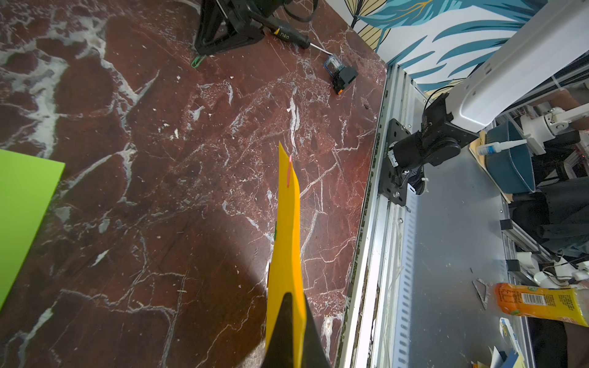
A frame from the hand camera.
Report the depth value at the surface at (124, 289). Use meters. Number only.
0.20
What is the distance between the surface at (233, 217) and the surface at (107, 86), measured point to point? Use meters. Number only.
0.20
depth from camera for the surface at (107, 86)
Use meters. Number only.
0.23
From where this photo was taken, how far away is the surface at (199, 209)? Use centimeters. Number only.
25
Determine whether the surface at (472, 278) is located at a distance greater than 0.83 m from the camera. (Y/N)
N
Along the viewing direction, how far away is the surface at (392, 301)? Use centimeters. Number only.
35
